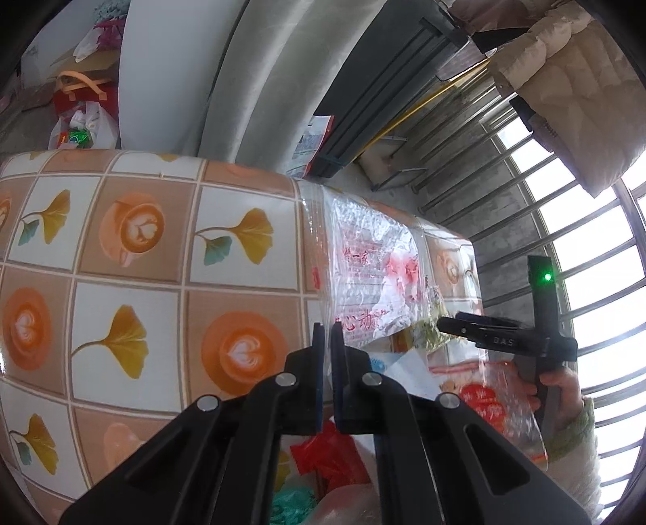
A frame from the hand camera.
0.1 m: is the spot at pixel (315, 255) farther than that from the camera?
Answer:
Yep
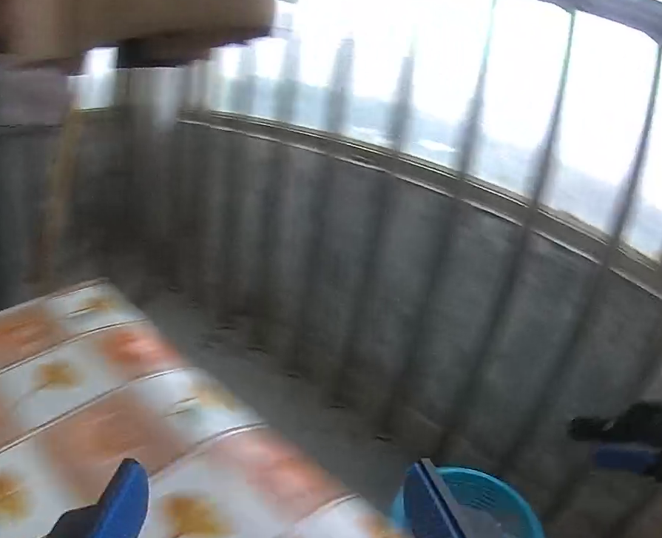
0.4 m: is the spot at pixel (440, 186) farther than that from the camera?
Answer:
Yep
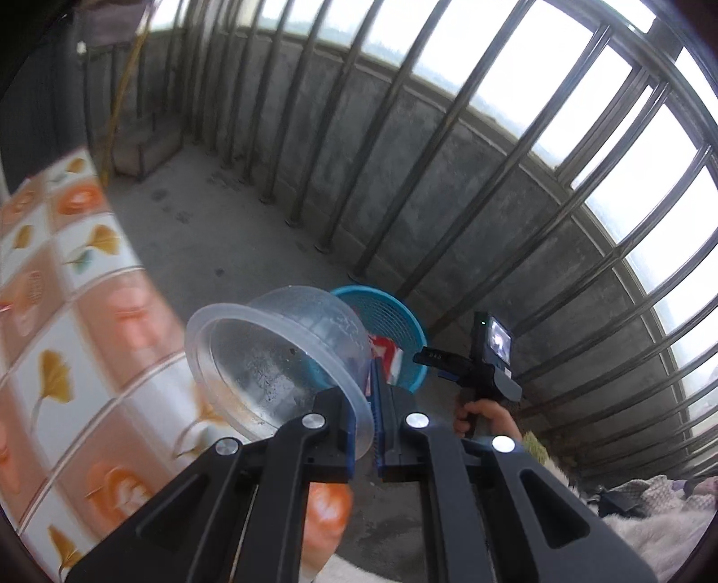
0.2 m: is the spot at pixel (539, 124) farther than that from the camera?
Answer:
Yep
